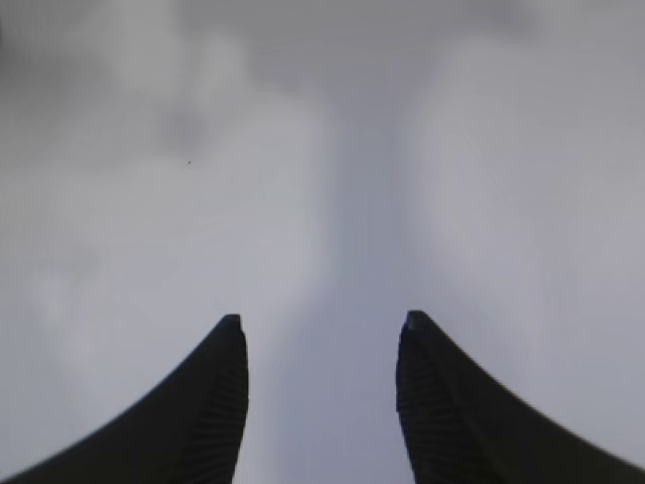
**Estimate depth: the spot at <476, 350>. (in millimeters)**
~284 millimeters

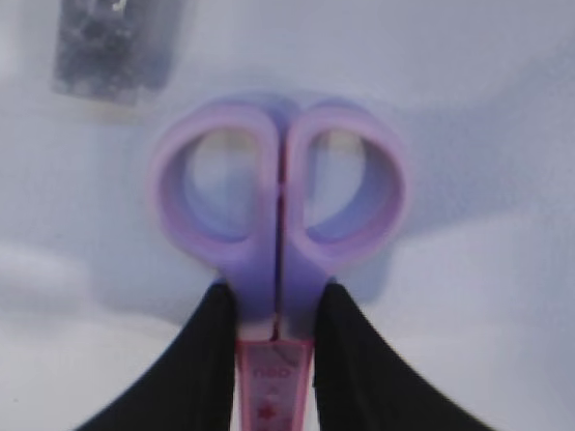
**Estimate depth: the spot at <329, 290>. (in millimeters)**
~114 millimeters

